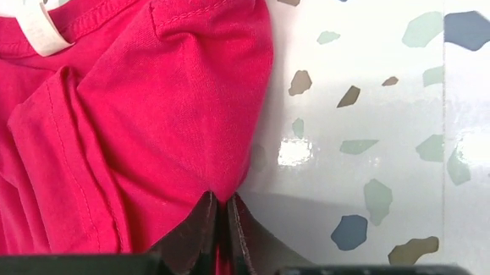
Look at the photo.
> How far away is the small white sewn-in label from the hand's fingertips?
144 mm.
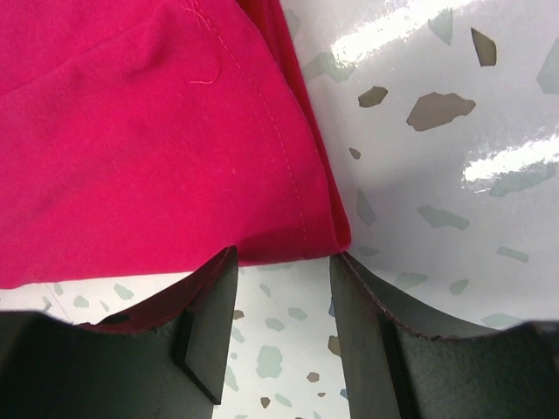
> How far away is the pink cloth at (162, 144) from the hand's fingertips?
74 mm.
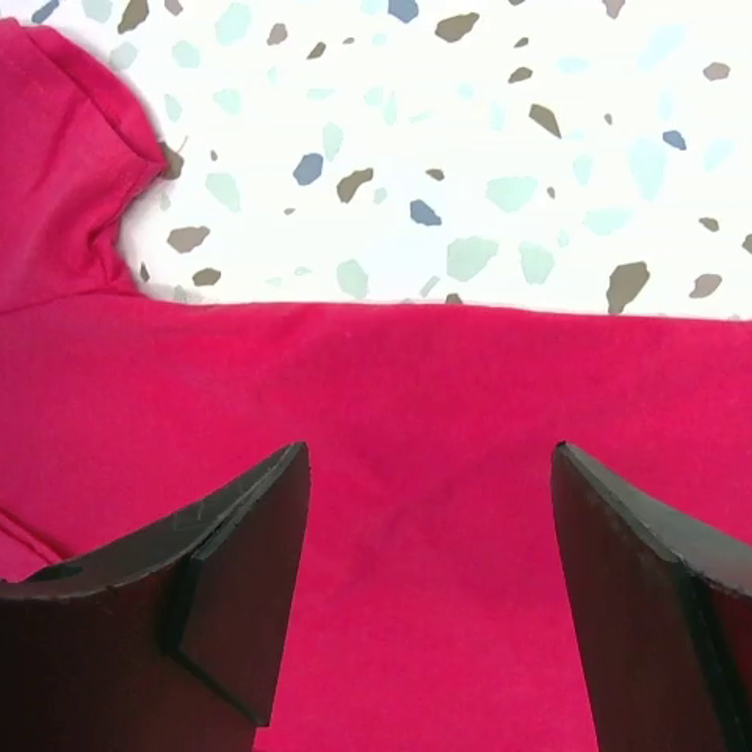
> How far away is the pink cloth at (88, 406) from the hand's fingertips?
215 mm.
